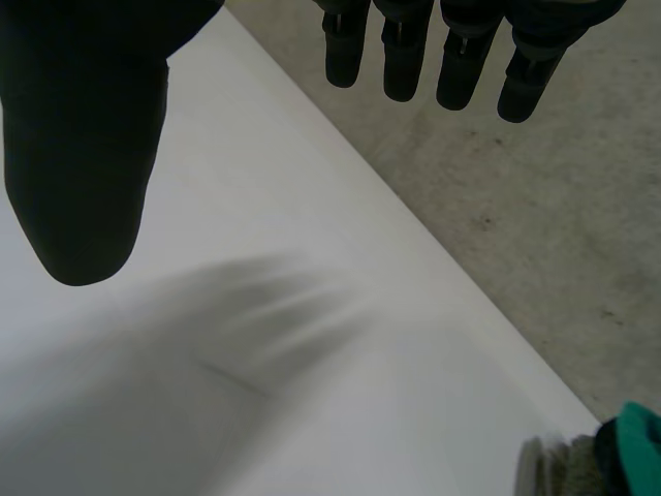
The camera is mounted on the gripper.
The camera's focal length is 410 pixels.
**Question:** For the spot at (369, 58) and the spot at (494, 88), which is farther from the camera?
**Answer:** spot at (369, 58)

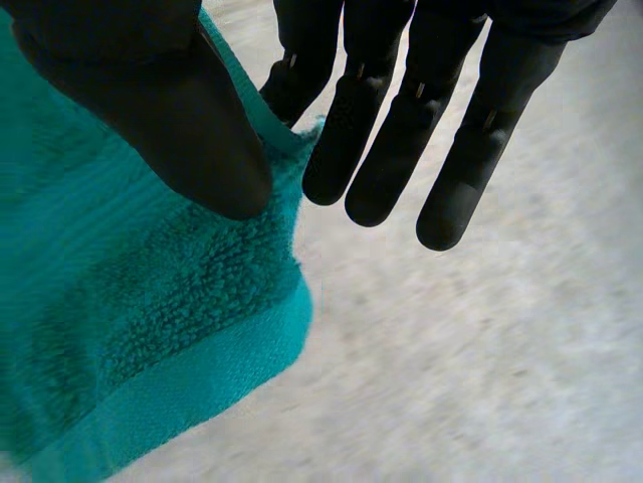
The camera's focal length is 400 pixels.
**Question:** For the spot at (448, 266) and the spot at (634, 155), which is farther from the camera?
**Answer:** spot at (634, 155)

